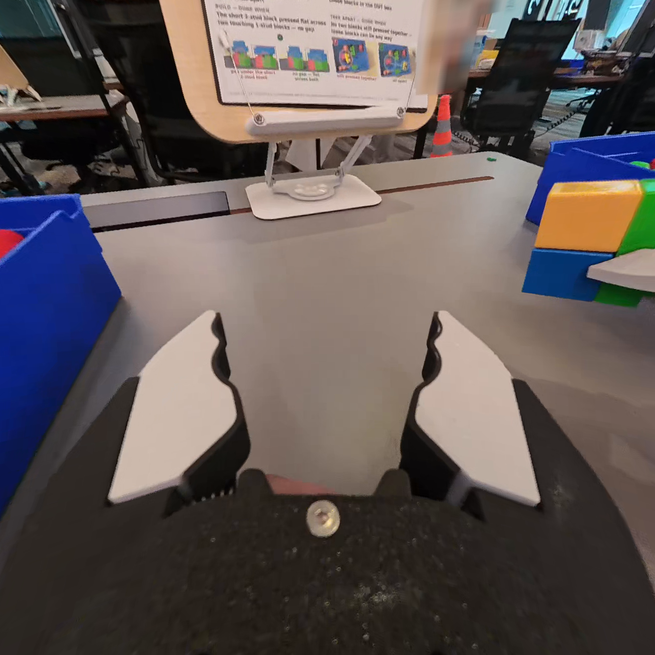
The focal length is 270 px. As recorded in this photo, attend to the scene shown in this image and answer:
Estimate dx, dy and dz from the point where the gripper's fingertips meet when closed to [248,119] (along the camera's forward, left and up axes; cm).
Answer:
(18.8, 9.4, 24.1)

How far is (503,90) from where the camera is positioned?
212.5cm

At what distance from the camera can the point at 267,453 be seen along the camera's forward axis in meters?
0.19

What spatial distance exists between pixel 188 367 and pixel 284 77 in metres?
0.40

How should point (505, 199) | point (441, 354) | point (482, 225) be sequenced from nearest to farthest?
point (441, 354) → point (482, 225) → point (505, 199)

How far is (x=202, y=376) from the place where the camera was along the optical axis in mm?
85

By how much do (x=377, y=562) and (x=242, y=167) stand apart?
1.83 m

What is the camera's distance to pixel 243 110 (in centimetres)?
33.3

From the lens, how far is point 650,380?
226 millimetres

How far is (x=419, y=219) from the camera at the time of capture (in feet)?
1.44

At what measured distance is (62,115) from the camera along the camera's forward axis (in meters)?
1.54

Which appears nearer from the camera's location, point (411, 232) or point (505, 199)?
point (411, 232)

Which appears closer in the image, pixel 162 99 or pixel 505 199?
pixel 505 199

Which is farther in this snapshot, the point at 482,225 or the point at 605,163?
the point at 482,225

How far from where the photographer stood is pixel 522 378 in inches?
8.98

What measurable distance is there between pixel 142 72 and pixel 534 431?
1790 millimetres

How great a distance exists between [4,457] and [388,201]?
0.54 m

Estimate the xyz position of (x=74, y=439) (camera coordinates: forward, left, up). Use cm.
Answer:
(19.5, 17.9, -7.9)

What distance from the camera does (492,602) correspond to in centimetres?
4.0

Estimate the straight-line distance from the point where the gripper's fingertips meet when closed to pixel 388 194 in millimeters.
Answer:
454

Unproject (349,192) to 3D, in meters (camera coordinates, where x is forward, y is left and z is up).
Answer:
(0.511, -0.040, 0.251)

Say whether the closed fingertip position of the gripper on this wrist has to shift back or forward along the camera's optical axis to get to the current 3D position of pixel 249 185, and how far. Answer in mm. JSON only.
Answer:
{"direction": "forward", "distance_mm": 407}

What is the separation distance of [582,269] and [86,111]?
92.51 inches

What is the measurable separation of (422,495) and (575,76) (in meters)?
3.78

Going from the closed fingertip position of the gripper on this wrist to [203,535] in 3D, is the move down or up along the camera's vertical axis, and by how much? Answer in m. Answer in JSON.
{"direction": "down", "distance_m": 0.045}

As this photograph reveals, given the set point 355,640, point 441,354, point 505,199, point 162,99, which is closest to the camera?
point 355,640

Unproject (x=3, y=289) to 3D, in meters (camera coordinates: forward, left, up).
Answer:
(0.173, 0.204, 0.024)
